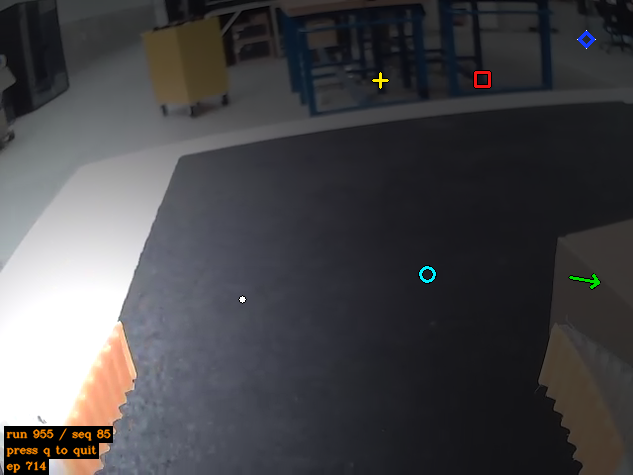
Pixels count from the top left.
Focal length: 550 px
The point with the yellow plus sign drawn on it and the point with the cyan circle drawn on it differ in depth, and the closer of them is the point with the cyan circle drawn on it.
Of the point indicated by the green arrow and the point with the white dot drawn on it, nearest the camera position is the point indicated by the green arrow.
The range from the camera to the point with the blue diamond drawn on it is 260.2 inches.
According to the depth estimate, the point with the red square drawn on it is 159.3 inches from the camera.
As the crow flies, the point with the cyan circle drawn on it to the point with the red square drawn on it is 154.6 inches.
